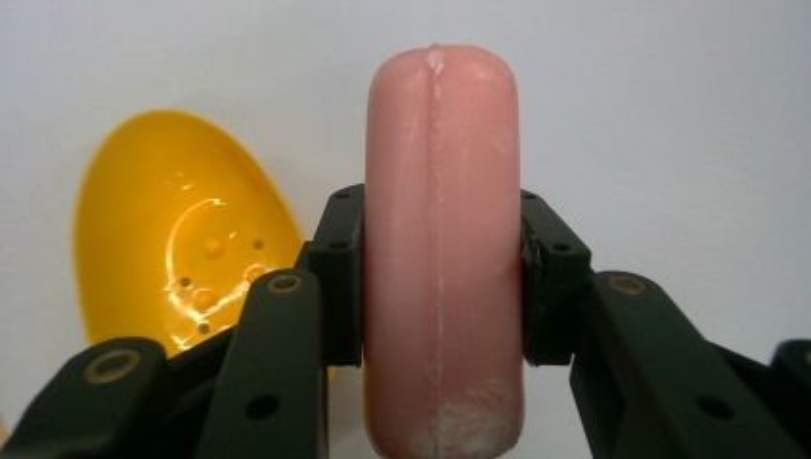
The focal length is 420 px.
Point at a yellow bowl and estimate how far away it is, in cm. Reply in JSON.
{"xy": [171, 240], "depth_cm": 16.3}
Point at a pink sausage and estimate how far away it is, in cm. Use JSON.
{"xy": [440, 259], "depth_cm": 8.0}
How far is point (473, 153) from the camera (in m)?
0.081
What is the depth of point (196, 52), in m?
0.211
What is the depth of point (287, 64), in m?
0.215
